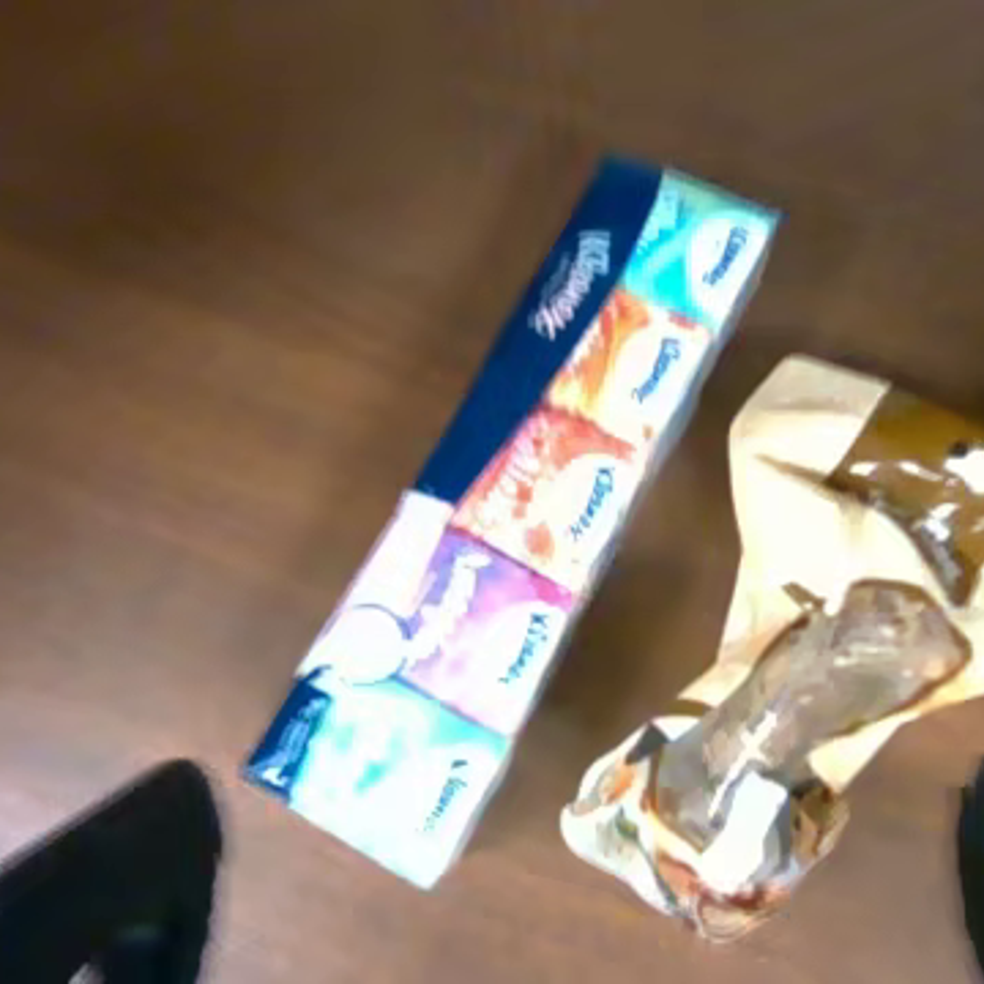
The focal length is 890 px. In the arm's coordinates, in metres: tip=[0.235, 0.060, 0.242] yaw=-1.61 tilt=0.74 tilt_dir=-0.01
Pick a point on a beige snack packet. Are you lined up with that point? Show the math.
Beige snack packet: pixel (933, 575)
Spot straight below the gripper: (630, 770)
Gap right in the picture ≈ 0.106 m
Gap up in the picture ≈ 0.065 m
Picture right, in the arm's axes = (cos(yaw), sin(yaw)) = (cos(-1.61), sin(-1.61)) = (-0.039, -0.999)
Picture up, in the arm's axes = (-sin(yaw), cos(yaw)) = (0.999, -0.039)
Move = gap right × picture right + gap up × picture up = 0.106 × (-0.039, -0.999) + 0.065 × (0.999, -0.039) = (0.061, -0.108) m
Goal = tip + move = (0.235, 0.060) + (0.061, -0.108) = (0.296, -0.048) m
Length of the move = √(0.061² + (-0.108)²) = 0.124 m
Lined up (within 0.02 m)? 0.124 ≥ 0.02, so no
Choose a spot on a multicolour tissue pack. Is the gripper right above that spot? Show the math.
Multicolour tissue pack: pixel (381, 753)
Spot straight below the gripper: (630, 770)
Gap right in the picture ≈ -0.081 m
Gap up in the picture ≈ 0.004 m
Picture right, in the arm's axes = (cos(yaw), sin(yaw)) = (cos(-1.61), sin(-1.61)) = (-0.039, -0.999)
Picture up, in the arm's axes = (-sin(yaw), cos(yaw)) = (0.999, -0.039)
Move = gap right × picture right + gap up × picture up = -0.081 × (-0.039, -0.999) + 0.004 × (0.999, -0.039) = (0.007, 0.081) m
Goal = tip + move = (0.235, 0.060) + (0.007, 0.081) = (0.242, 0.141) m
Length of the move = √(0.007² + 0.081²) = 0.081 m
Lined up (within 0.02 m)? 0.081 ≥ 0.02, so no
